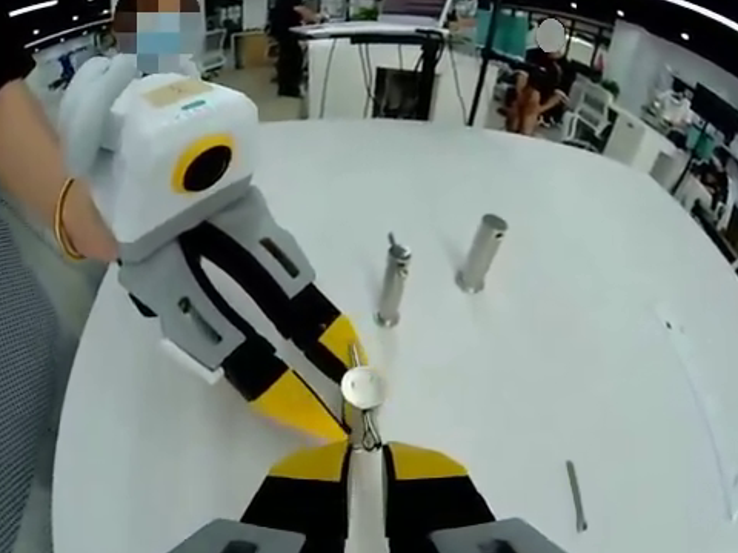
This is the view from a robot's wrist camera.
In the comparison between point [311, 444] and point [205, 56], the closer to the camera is point [311, 444].
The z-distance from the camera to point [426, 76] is 27 in.
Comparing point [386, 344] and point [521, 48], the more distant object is point [521, 48].
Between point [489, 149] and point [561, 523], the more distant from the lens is point [489, 149].
